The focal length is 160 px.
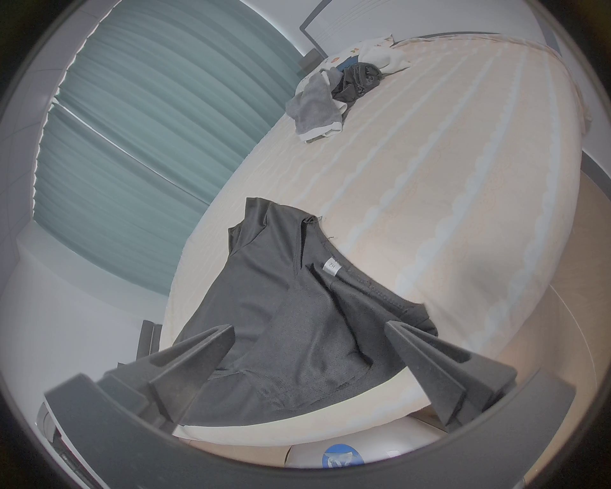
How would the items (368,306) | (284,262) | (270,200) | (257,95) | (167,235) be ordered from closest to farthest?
(368,306), (284,262), (270,200), (257,95), (167,235)

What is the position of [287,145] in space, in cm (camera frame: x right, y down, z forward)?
(-6.1, -34.5, 52.1)

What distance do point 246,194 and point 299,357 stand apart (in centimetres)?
55.3

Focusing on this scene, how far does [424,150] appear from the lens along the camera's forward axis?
0.535 feet

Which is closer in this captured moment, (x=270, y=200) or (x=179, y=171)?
(x=270, y=200)

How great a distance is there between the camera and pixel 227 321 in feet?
0.900

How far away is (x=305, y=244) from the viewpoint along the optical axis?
228 mm

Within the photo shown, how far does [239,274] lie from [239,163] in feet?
4.847

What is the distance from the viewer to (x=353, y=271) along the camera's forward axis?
0.163 metres

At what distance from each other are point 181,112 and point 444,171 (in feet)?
5.872

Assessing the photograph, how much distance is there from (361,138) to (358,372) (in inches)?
13.36

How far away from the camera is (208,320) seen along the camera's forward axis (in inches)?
12.85

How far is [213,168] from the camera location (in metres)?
1.356

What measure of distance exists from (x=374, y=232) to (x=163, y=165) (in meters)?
1.844

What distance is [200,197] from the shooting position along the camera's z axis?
1.462 m

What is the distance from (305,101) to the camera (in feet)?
1.106

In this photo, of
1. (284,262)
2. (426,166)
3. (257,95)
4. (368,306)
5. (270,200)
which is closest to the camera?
(368,306)

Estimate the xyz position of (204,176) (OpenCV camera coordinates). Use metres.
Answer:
(-0.968, -0.652, 1.365)

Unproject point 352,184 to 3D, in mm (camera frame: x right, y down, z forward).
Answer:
(68, -87, 224)

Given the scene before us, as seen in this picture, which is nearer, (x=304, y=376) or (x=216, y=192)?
(x=304, y=376)

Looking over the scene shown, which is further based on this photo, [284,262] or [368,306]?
[284,262]

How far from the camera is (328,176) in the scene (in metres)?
0.272

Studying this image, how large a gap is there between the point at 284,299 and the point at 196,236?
113.4 cm
